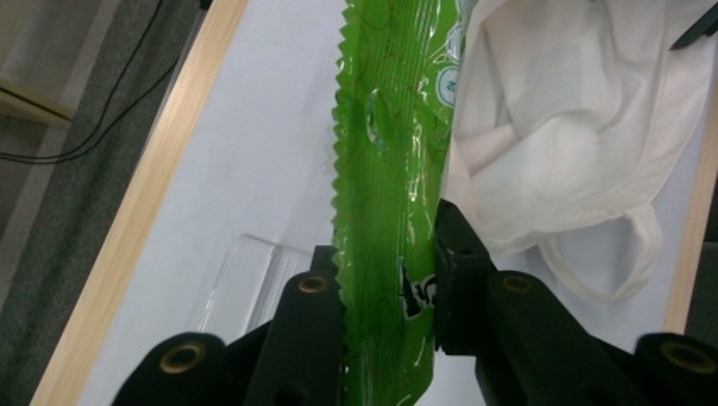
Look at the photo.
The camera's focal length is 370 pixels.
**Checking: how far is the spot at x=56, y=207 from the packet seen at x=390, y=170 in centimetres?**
Around 157.6 cm.

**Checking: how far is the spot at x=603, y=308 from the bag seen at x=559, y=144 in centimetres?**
Around 14.7 cm.

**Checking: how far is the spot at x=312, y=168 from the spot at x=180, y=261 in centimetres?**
Around 17.6 cm.

